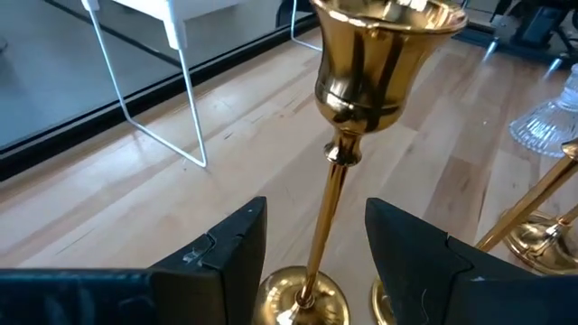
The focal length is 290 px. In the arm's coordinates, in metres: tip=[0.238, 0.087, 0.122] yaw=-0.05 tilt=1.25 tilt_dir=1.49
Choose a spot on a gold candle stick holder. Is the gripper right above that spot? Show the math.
Gold candle stick holder: at (384, 34)
Spot straight below the gripper: (317, 215)
Gap right in the image: about 0.003 m
Gap up in the image: about -0.005 m (as if seen from straight overhead; perspective puts the point's pixel above the landing spot)
Image right, in the arm's axes = (cos(yaw), sin(yaw)) = (cos(-0.05), sin(-0.05)) = (0.999, -0.050)
Image up, in the arm's axes = (-sin(yaw), cos(yaw)) = (0.050, 0.999)
Move = gap right * image right + gap up * image up = 0.003 * (0.999, -0.050) + (-0.005) * (0.050, 0.999) = (0.003, -0.005) m
New position = tip + move = (0.238, 0.087) + (0.003, -0.005) = (0.241, 0.082) m
Distance to move = sqrt(0.003^2 + (-0.005)^2) = 0.006 m
Lined up (within 0.02 m)? 0.006 < 0.02, so yes
